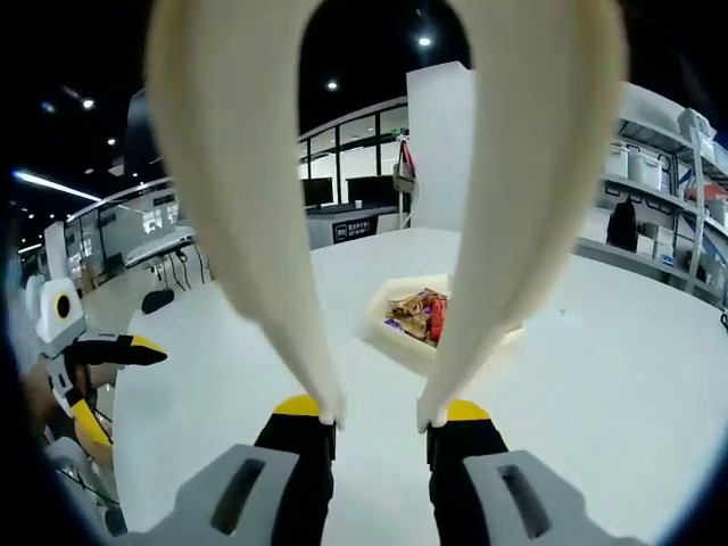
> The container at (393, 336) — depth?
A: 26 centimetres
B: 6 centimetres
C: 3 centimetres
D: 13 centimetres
A
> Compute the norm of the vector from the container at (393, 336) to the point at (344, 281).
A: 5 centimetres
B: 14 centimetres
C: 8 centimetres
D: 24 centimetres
D
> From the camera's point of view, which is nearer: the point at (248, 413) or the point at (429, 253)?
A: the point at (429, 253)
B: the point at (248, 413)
B
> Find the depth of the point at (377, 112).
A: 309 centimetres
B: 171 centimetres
A
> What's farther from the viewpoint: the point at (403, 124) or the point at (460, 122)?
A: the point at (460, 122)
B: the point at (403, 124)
B
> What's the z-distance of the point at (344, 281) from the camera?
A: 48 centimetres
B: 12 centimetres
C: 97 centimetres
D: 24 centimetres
A
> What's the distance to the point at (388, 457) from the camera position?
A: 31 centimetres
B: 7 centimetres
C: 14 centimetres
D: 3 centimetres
C
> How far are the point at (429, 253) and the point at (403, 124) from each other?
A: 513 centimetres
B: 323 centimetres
B
